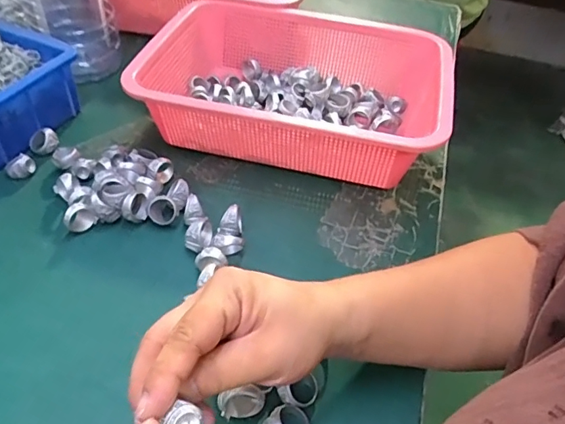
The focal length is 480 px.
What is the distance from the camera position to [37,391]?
1.028ft

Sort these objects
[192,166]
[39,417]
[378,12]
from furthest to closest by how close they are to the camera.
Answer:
[378,12] > [192,166] > [39,417]

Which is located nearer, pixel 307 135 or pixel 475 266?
pixel 475 266

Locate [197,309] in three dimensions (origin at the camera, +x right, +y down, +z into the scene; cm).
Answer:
(-4.2, 4.8, 23.3)

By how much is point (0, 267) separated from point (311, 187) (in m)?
0.277

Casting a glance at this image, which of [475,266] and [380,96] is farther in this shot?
[380,96]

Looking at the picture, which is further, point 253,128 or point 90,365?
point 253,128

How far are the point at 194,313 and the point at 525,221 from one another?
1612mm

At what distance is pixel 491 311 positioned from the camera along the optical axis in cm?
31.7

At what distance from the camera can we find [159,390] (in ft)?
0.696

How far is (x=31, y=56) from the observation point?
0.484 m

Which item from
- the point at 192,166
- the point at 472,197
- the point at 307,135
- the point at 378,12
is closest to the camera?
the point at 307,135

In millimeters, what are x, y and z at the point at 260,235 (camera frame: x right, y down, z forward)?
(-19, 20, 422)

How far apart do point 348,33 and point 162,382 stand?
18.15 inches

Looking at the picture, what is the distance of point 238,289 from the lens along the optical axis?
244 mm

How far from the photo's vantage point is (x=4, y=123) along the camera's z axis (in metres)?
0.442

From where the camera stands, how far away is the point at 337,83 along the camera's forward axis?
0.560 metres

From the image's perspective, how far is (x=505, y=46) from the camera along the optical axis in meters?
2.360

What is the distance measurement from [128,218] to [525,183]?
1568mm

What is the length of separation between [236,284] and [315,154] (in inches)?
8.79

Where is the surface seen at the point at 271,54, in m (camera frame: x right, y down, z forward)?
(-0.013, -0.191, 0.590)

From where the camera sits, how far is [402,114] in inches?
21.96

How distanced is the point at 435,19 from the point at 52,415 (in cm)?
73.7
